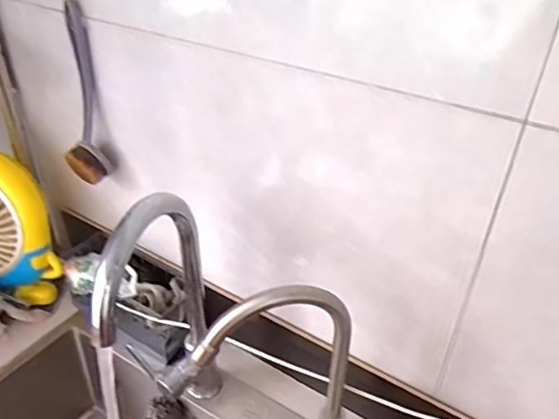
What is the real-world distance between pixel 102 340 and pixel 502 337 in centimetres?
40.0

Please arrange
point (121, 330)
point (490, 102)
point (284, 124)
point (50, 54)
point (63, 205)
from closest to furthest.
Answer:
point (490, 102) < point (284, 124) < point (121, 330) < point (50, 54) < point (63, 205)

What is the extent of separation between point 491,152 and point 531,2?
116 mm

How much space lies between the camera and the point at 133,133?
76.6cm

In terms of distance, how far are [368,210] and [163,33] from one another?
30.9 centimetres

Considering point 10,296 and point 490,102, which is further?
point 10,296

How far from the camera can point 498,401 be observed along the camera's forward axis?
611 mm

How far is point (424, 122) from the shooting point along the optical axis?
51.2cm

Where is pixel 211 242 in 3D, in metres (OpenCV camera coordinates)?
(-0.096, 0.048, 0.767)

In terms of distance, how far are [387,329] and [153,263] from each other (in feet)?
1.231

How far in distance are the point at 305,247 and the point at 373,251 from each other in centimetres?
9.2

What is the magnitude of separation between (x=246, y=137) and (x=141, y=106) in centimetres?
16.9

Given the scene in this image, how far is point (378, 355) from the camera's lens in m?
0.679

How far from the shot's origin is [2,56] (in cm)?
82.7

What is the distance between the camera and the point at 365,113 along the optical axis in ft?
1.768

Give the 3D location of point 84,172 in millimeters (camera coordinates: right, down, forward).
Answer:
(-280, -51, 773)

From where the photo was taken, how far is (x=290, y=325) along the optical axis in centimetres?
73.1

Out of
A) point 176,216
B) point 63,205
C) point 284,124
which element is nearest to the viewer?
point 176,216

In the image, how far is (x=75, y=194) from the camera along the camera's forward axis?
0.993 meters

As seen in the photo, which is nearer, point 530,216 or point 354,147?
point 530,216

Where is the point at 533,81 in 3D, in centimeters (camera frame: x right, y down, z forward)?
(19.2, -9.5, 45.2)

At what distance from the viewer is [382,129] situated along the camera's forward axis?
53.5 centimetres

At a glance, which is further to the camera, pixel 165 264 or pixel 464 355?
pixel 165 264
